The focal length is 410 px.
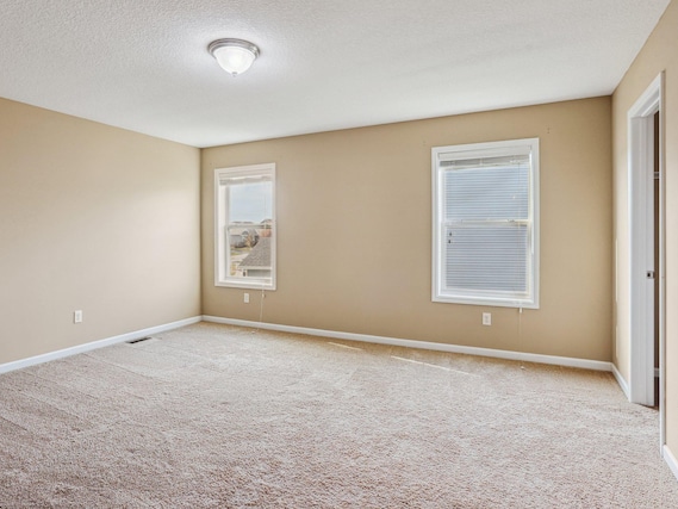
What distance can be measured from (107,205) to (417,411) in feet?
12.9

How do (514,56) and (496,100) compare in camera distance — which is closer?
(514,56)

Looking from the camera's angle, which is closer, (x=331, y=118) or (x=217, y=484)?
(x=217, y=484)

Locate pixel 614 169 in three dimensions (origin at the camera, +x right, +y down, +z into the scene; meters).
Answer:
(2.39, -0.73, 3.63)

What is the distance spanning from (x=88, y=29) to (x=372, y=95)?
2199 mm

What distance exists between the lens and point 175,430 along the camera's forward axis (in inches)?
101

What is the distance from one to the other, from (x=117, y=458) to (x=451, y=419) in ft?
6.80

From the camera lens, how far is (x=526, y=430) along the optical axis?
263cm

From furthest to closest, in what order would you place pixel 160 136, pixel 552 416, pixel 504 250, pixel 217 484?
pixel 160 136
pixel 504 250
pixel 552 416
pixel 217 484

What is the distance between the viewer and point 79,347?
422 cm

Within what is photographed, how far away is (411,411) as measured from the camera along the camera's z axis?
9.47 ft

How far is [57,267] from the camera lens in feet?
13.2

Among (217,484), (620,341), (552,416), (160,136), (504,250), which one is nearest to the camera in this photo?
(217,484)

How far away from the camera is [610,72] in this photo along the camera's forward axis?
3.20 meters

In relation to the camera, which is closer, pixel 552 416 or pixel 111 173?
pixel 552 416

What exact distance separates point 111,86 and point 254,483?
3.22m

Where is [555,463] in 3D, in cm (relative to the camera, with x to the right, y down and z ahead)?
(118, 113, 226)

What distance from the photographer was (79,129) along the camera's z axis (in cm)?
418

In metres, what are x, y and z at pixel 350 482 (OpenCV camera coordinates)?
(0.06, 1.15, 2.05)

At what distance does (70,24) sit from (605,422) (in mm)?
4175

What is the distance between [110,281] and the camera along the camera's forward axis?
4561 millimetres

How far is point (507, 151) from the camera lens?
409 centimetres

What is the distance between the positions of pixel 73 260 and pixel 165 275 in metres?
1.21
